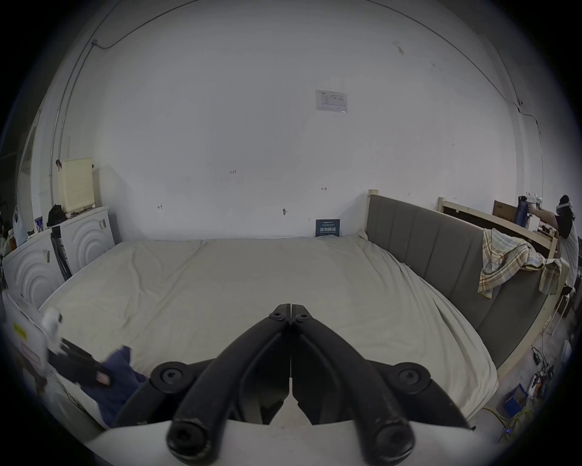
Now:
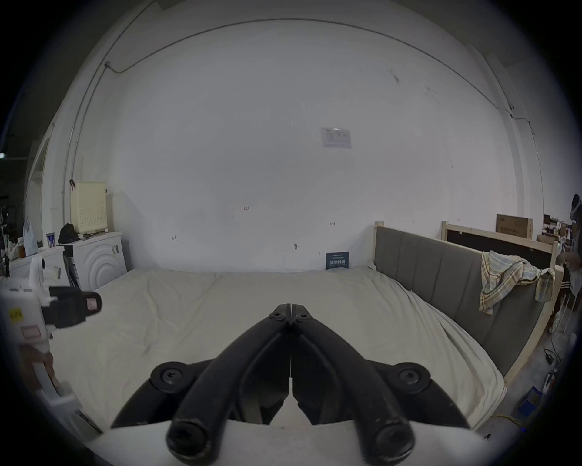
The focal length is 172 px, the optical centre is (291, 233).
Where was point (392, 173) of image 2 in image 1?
[389, 142]
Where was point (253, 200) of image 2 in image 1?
[240, 163]
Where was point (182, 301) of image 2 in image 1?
[165, 269]
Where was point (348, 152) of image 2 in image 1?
[343, 116]
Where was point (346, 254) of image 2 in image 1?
[337, 221]
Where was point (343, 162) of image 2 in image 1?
[338, 126]
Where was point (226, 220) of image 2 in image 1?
[212, 185]
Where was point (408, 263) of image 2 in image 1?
[401, 234]
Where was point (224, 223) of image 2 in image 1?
[209, 187]
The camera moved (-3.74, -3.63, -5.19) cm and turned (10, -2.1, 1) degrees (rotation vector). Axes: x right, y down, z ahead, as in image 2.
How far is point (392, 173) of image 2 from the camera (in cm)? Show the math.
In image 1: (389, 142)
Lens distortion: too large to triangulate
Depth by eye ~ 117.7 cm
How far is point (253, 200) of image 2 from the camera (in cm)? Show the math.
In image 1: (240, 163)
Lens distortion: small
Without the rotation = (240, 163) rotated by (-10, 2.1, -1) degrees = (248, 197)
Shift in x = 248 - 253 = -5 px, too small to triangulate
Depth by eye ~ 117.8 cm
